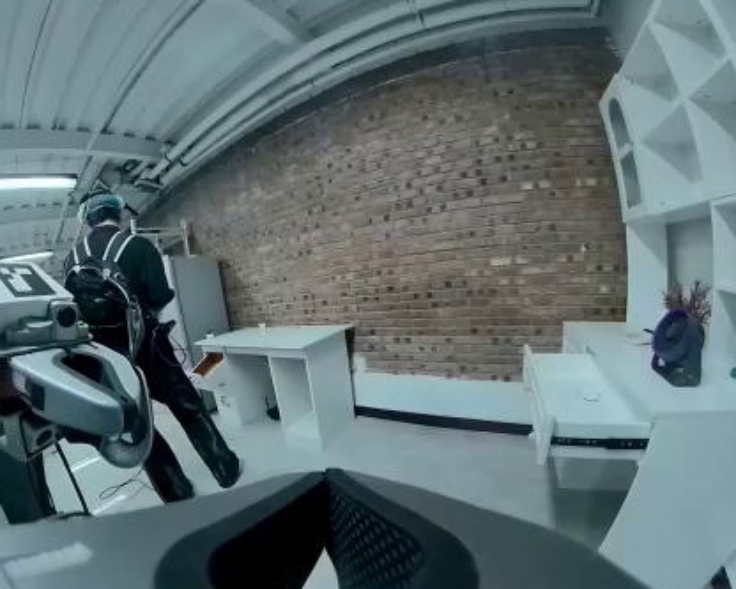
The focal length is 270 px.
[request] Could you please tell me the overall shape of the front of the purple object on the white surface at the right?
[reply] Roughly round
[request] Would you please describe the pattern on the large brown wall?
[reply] It has rows of bricks with darker bricks scattered among them.
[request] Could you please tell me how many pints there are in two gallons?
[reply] 16 pints
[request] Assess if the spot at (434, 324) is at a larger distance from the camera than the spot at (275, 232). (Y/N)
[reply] N
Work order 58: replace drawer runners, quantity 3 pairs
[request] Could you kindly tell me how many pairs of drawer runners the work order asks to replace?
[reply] The work order asks for 3 pairs of drawer runners to be replaced.
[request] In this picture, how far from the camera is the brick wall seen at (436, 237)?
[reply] approximately 1.70 m
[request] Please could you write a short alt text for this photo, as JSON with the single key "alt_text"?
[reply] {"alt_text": "A person wearing a backpack stands in a room with white furniture and a brick wall."}
